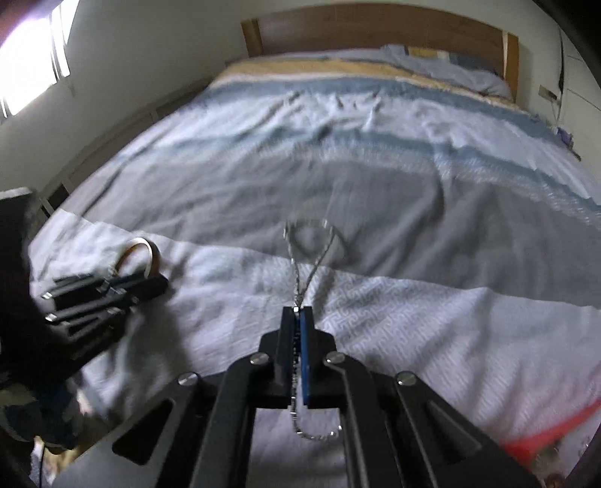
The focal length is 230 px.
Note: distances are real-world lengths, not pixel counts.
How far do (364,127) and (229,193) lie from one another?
24.5cm

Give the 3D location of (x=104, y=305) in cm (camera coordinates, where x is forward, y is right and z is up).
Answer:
(11.0, -12.7, -3.5)

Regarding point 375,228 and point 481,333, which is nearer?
point 481,333

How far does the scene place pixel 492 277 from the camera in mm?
132

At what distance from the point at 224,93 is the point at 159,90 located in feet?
2.656

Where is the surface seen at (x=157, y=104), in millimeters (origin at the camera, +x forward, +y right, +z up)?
(1132, -968, 1030)

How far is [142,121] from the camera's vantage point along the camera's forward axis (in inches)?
42.37

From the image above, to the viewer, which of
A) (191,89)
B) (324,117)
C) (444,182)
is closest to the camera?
(444,182)

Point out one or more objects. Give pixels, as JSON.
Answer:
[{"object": "silver chain", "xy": [311, 244]}]

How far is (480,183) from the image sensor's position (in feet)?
0.667

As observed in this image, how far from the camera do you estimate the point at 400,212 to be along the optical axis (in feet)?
0.626

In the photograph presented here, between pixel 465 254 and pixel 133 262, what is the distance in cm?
31.5

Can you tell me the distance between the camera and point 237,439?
0.139 ft

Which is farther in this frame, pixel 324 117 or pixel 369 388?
pixel 324 117

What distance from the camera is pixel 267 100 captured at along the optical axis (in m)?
0.560

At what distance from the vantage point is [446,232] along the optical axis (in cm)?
16.8

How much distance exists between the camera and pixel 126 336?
0.486ft

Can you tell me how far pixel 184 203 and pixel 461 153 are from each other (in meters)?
0.391
